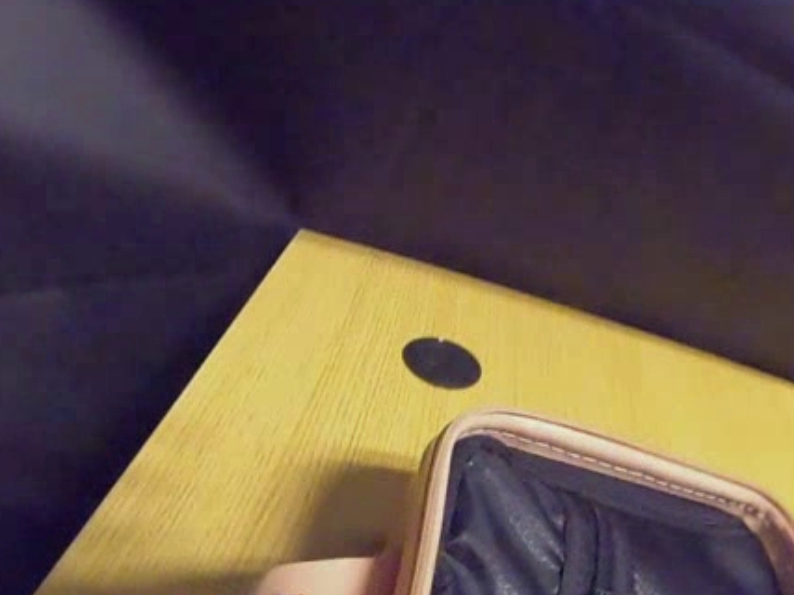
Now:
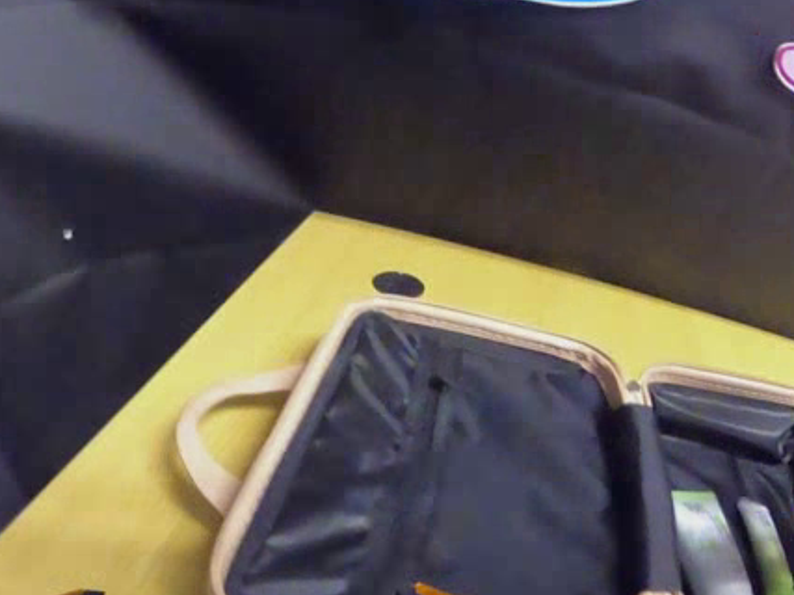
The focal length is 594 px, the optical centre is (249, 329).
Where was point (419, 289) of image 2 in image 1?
[474, 368]
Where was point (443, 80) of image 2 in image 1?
[552, 51]
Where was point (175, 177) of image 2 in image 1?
[99, 180]
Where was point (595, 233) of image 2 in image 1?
[703, 290]
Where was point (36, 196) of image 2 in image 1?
out of view
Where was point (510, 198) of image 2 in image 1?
[605, 236]
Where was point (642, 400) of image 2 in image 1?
out of view
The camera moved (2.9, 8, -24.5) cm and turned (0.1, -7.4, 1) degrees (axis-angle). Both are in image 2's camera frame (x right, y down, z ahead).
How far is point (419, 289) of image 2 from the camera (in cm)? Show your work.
Same point in image 1: (474, 368)
Lens distortion: too large to triangulate
Estimated depth ≈ 62.3 cm
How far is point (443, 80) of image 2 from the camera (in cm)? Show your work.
Same point in image 1: (552, 51)
Lens distortion: too large to triangulate
Estimated depth ≈ 51.1 cm
